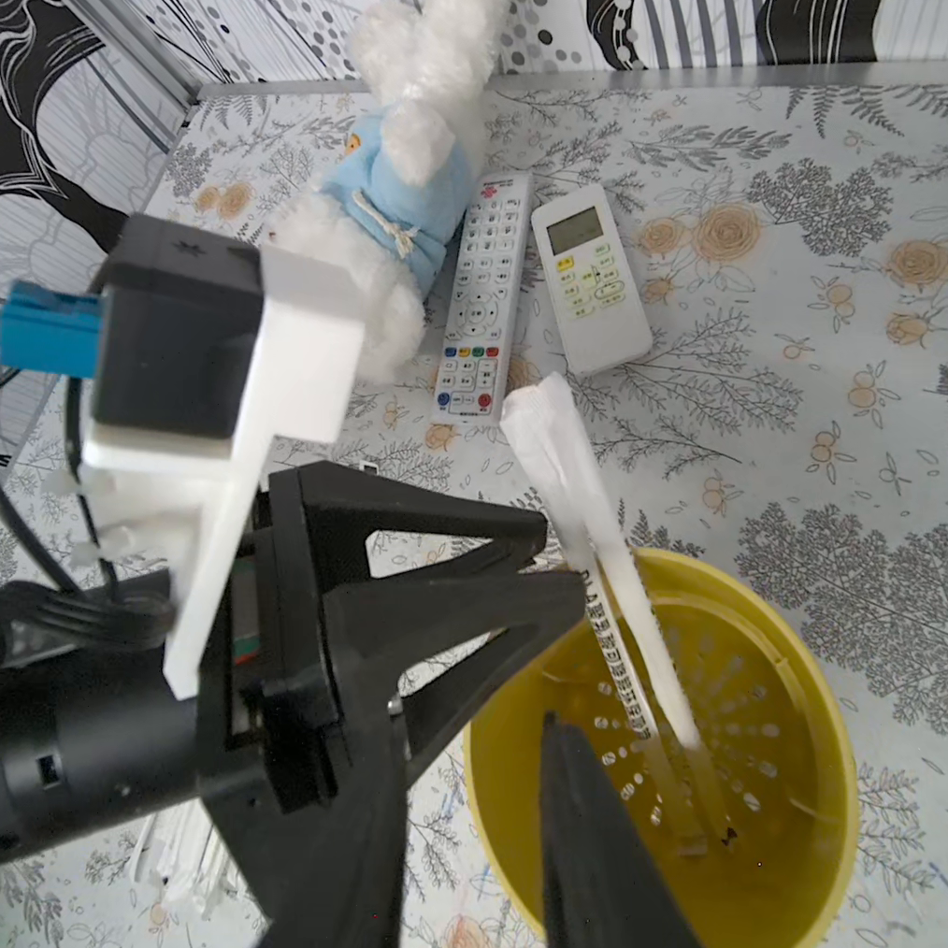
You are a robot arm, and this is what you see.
Q: Sideways move to line up with the long remote at (485, 291), please. I need it in cm.
A: About 0.5cm to the right, I think.
Q: How far away along the pointing direction is the long remote at (485, 291) from the gripper fingertips (cm)?
A: Looks like 36.2cm.
Q: I'm the arm. In my wrist camera, how far is the soft toy at (380, 217) above or below where I'm pointing (cm)?
A: Just 0.7cm up.
Q: Estimate how far the soft toy at (380, 217) sits to the left or right of the gripper tips. I need it in cm.
A: 6.4cm to the left, more or less.
